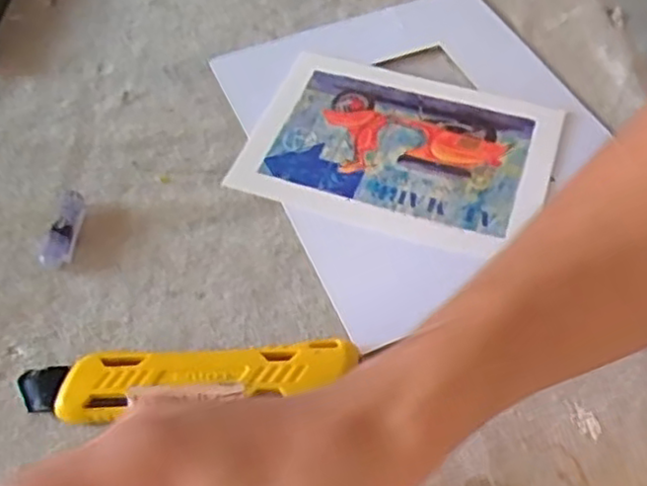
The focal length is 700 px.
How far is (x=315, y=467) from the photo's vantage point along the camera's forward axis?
0.201 metres

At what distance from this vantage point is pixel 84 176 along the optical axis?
38.5cm

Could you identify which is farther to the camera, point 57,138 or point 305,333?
point 57,138

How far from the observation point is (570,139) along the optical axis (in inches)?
15.61

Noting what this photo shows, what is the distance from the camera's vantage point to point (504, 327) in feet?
0.757

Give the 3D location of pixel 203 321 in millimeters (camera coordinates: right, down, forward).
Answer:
(-57, 37, 329)

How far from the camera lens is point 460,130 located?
398mm

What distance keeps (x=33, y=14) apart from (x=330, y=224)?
0.905 ft

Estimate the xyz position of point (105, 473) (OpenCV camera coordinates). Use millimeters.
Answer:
(-62, 65, 196)

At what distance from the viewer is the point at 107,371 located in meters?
0.301

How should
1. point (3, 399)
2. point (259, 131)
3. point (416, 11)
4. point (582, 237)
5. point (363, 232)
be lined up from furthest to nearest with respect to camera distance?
point (416, 11)
point (259, 131)
point (363, 232)
point (3, 399)
point (582, 237)

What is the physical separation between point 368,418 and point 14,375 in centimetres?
18.4

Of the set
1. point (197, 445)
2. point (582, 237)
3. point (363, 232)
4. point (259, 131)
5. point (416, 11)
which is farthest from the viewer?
point (416, 11)

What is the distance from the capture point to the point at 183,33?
1.529 feet

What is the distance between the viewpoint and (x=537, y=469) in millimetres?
289

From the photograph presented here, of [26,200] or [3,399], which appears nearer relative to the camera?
[3,399]

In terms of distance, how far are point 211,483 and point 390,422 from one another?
5.5 cm

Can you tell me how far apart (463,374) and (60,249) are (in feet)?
0.723

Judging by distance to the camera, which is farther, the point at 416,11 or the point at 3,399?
the point at 416,11

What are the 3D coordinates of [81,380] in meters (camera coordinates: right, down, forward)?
(-0.104, 0.059, 0.300)

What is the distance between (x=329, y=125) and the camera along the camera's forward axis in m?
0.401

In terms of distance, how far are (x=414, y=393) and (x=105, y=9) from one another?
15.04 inches

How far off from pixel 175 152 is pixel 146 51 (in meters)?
0.099
